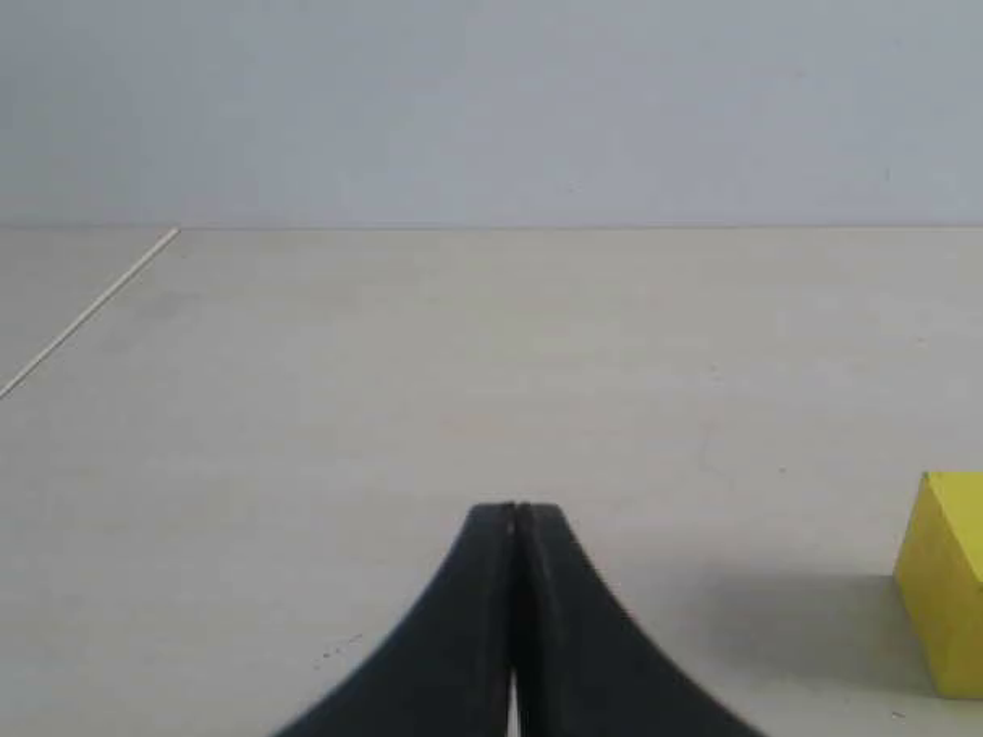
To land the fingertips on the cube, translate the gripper 15 cm right, 10 cm down and 13 cm forward.
